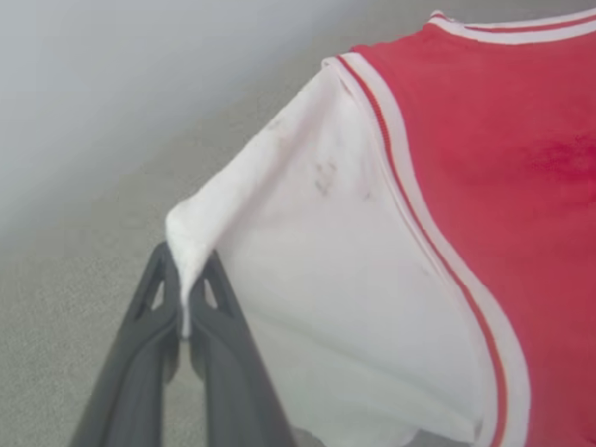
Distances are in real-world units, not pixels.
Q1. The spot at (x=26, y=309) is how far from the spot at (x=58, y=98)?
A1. 234 millimeters

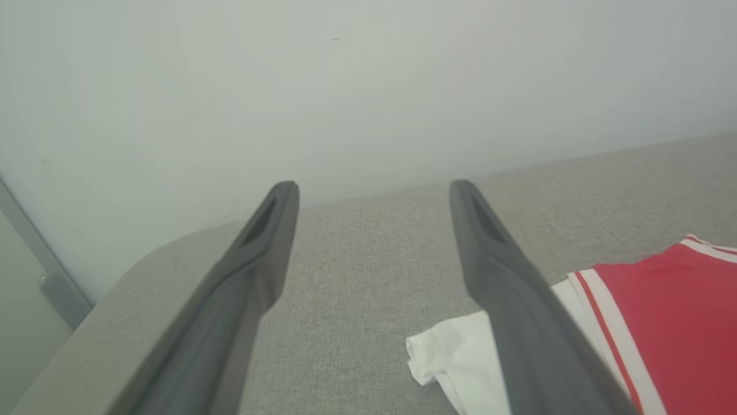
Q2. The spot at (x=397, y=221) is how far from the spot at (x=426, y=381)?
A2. 179 millimeters

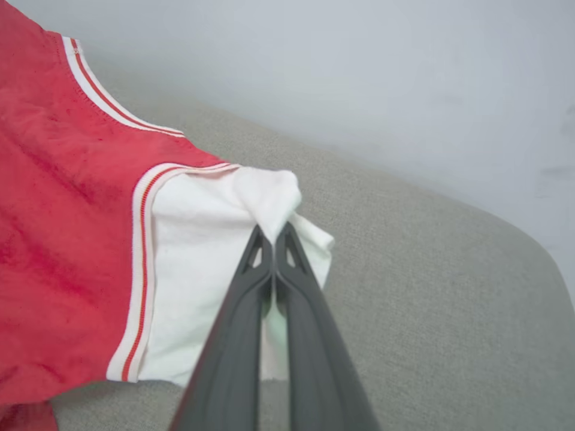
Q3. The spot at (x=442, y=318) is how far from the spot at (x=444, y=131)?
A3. 333 millimeters

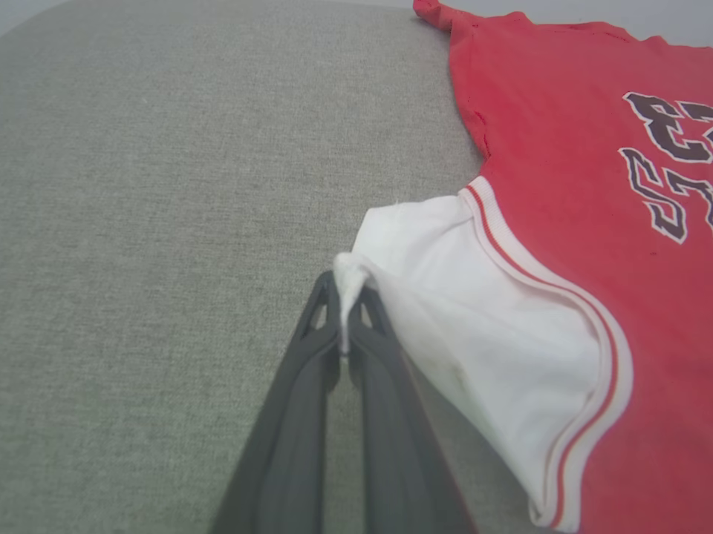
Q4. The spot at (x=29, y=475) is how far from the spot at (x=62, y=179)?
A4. 140 millimeters

